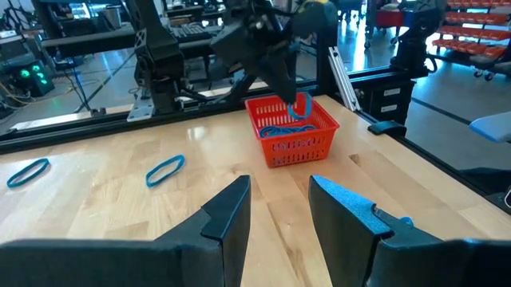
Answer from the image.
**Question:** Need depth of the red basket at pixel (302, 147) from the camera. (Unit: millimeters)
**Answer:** roughly 355 millimetres

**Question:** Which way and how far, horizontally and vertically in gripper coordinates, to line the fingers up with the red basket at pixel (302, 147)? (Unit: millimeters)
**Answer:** right by 50 millimetres, down by 67 millimetres

